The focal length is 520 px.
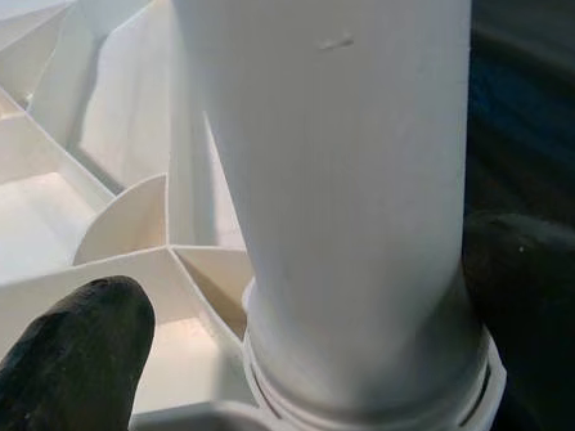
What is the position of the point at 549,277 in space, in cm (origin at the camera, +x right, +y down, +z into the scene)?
(3.7, 0.9, 7.6)

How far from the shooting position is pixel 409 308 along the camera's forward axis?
0.081 meters

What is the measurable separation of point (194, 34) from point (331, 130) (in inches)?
0.83

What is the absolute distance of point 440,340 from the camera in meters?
0.087

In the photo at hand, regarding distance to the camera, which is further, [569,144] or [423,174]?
[569,144]

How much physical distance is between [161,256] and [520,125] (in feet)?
0.575

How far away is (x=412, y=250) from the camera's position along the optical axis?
75 mm

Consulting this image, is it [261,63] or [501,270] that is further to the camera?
[501,270]

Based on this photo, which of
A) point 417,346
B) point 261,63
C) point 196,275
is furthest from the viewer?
point 196,275

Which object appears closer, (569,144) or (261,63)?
(261,63)

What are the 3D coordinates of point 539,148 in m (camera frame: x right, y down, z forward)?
(0.103, -0.028, 0.220)

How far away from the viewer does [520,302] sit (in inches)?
3.19

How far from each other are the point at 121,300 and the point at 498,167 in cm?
16.9

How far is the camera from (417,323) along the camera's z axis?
0.271ft

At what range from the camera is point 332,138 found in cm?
6.3

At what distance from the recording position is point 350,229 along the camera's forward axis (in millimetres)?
70

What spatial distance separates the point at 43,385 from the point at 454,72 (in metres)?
0.066

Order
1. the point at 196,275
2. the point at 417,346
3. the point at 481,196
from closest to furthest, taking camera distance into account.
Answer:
the point at 417,346 < the point at 196,275 < the point at 481,196

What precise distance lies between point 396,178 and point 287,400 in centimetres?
5.1

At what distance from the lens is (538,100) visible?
25.3 cm

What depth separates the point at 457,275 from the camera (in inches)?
3.43

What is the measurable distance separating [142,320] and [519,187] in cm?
15.8

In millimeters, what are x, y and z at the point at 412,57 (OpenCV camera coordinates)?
(15, -19, 62)
